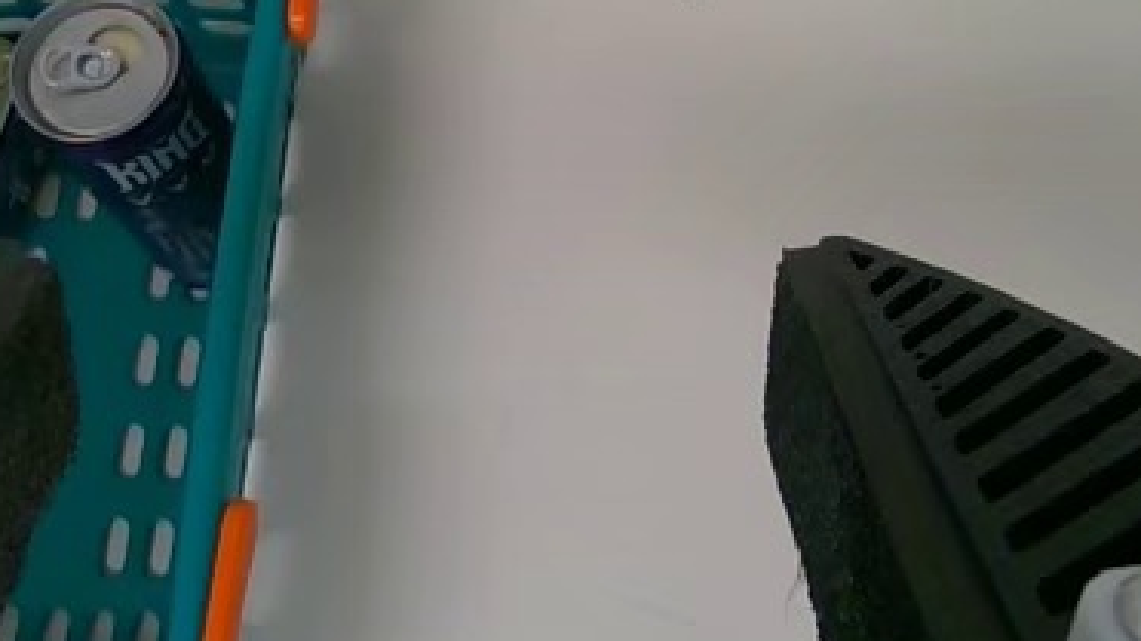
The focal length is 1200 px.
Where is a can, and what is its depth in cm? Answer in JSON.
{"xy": [108, 84], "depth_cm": 37.5}
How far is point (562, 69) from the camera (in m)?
0.387
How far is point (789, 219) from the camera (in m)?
0.363
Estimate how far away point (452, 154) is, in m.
0.377
